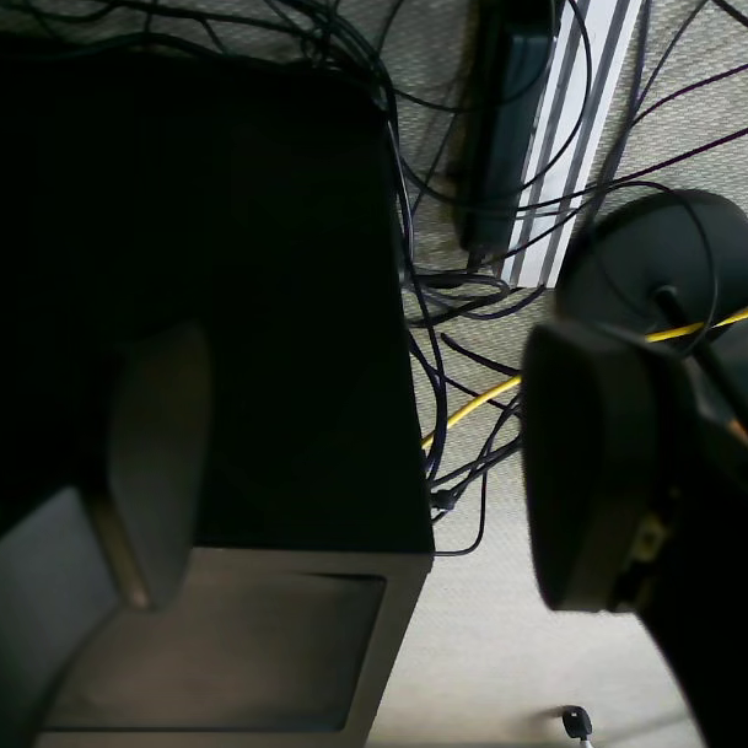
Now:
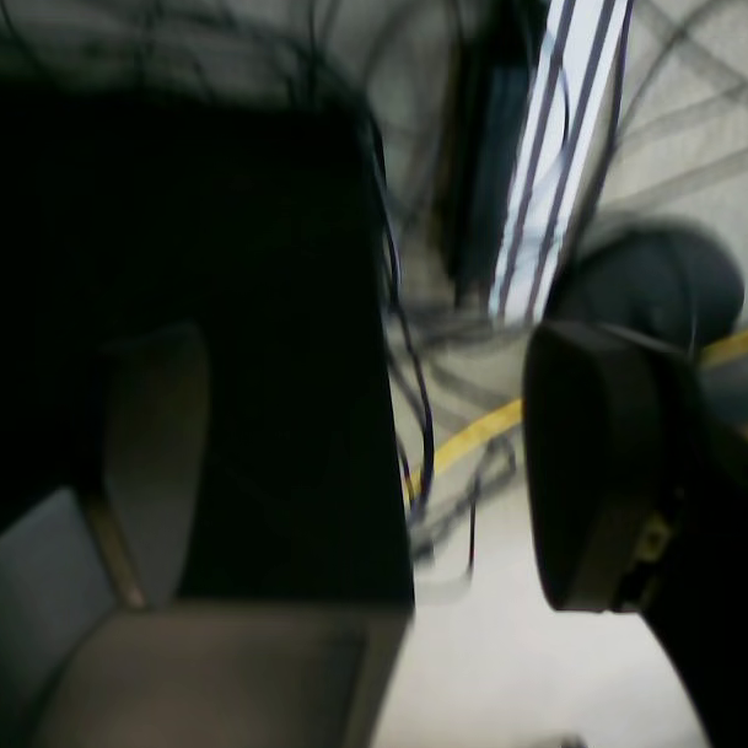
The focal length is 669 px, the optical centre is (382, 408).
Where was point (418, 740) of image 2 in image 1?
[421, 701]
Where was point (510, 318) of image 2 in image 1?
[523, 289]
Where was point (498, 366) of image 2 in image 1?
[510, 336]
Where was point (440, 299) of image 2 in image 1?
[453, 270]
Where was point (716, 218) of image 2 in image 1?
[738, 186]
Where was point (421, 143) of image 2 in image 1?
[437, 106]
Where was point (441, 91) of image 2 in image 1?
[458, 52]
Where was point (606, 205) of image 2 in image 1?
[625, 173]
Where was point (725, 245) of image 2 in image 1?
[747, 214]
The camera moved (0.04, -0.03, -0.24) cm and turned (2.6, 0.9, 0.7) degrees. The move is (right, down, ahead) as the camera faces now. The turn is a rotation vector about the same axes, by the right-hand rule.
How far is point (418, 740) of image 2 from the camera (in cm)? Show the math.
Match in image 1: (421, 701)
Lens distortion: small
With the camera's turn undone = (421, 701) rotated by (-2.6, -0.9, -0.7) degrees = (415, 737)
Parallax in x = 415 − 418 = -3 px, too small to triangulate
Depth by eye ≈ 142.0 cm
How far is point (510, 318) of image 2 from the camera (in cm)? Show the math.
Match in image 1: (523, 289)
Lens distortion: small
With the camera's turn undone = (523, 289) rotated by (-2.6, -0.9, -0.7) degrees = (510, 319)
Parallax in y = 319 − 318 = 1 px, too small to triangulate
Depth by eye ≈ 71.0 cm
